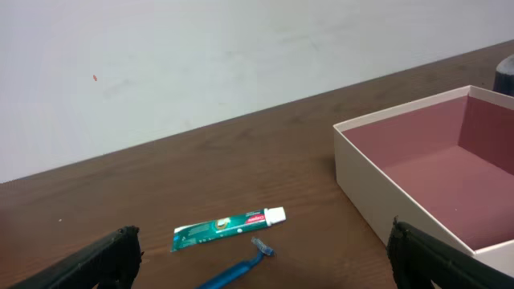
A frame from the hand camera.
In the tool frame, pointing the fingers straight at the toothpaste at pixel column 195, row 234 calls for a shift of 7.8cm to the left and 16.9cm down.
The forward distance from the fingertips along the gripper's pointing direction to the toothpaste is 17.0cm.
